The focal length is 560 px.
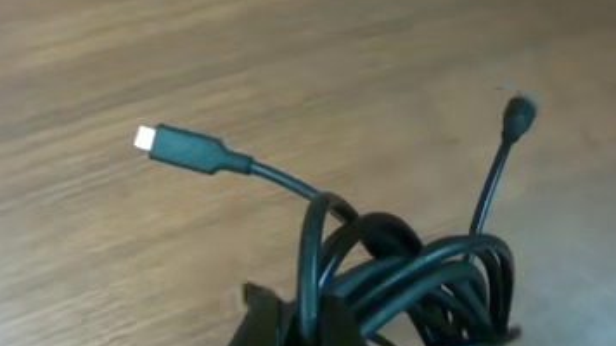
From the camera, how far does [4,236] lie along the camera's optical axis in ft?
1.07

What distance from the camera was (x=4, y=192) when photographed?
339 millimetres

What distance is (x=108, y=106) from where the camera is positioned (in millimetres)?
372

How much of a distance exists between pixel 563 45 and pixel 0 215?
1.354 ft

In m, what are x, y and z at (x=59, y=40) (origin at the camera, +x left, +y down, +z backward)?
(0.179, -0.095, -0.394)

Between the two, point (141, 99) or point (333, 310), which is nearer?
point (333, 310)

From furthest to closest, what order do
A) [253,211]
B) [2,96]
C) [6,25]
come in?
1. [6,25]
2. [2,96]
3. [253,211]

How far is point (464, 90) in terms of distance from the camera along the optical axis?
40.2 centimetres

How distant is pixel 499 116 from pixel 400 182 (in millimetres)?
93

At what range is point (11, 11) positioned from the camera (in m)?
0.40

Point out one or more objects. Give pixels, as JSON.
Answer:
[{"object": "small round plug", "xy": [521, 120]}, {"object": "flat USB-C plug", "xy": [182, 147]}]

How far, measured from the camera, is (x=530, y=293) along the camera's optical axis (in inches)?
13.26

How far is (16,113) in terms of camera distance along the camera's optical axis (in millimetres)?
365

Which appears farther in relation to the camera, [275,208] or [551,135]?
[551,135]

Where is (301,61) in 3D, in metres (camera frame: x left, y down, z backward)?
(0.005, -0.081, -0.403)

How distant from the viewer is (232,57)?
1.311ft

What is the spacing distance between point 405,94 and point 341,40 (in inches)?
2.54

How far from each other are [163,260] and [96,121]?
0.11 m
